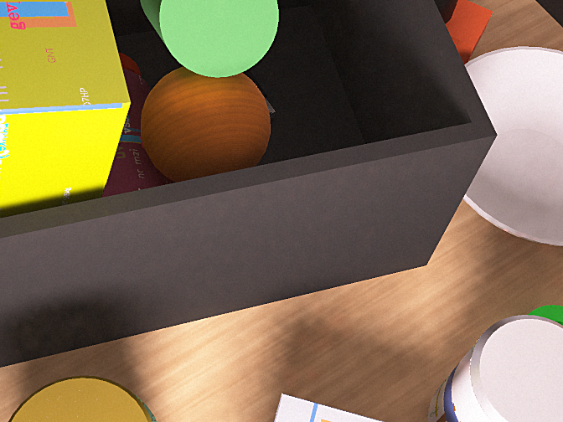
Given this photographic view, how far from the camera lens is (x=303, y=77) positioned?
2.243 feet

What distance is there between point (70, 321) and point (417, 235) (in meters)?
0.226

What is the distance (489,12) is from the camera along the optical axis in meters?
0.678

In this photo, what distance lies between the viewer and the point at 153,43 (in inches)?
27.06

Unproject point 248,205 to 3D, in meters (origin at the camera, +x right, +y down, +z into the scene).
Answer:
(-0.018, -0.003, 0.457)

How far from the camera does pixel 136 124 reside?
559 mm

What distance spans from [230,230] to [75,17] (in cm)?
14.7

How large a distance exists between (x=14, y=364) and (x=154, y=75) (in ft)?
0.807

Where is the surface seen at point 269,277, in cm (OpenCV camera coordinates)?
(-0.8, 4.3, 55.2)

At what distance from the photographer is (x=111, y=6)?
2.154 ft

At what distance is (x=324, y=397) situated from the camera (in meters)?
0.564

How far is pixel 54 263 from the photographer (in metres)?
0.452

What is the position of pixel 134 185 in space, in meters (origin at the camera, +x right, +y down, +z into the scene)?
(-0.090, -0.016, 0.530)

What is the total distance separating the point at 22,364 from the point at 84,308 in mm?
79

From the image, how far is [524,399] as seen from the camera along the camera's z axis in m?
0.459

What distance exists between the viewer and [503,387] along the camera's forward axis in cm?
46.2

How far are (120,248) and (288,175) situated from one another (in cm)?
9.8

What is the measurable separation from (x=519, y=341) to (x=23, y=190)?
0.276 metres
